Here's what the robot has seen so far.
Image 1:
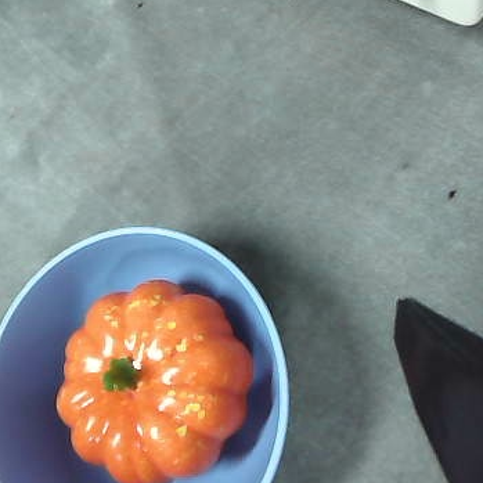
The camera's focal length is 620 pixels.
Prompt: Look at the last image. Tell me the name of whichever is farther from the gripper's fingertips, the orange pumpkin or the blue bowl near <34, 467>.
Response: the blue bowl

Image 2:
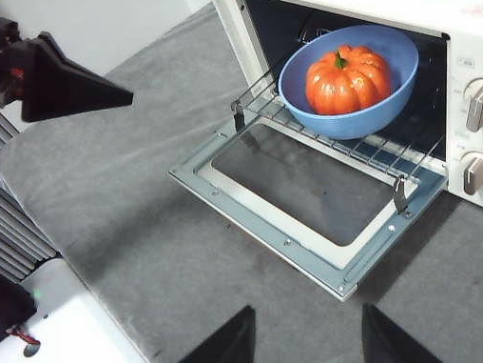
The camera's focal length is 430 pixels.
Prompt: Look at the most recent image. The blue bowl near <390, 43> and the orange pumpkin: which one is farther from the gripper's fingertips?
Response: the blue bowl

